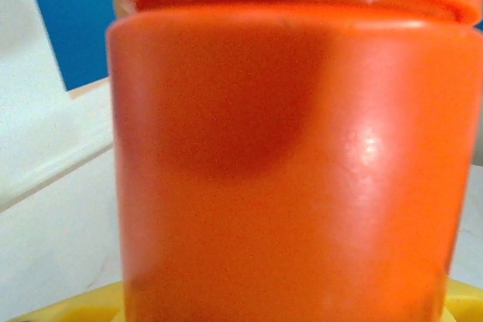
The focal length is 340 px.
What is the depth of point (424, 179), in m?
0.05
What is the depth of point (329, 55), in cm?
4.2
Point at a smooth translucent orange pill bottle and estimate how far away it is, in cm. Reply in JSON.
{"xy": [298, 90], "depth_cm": 4.3}
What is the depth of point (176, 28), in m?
0.04
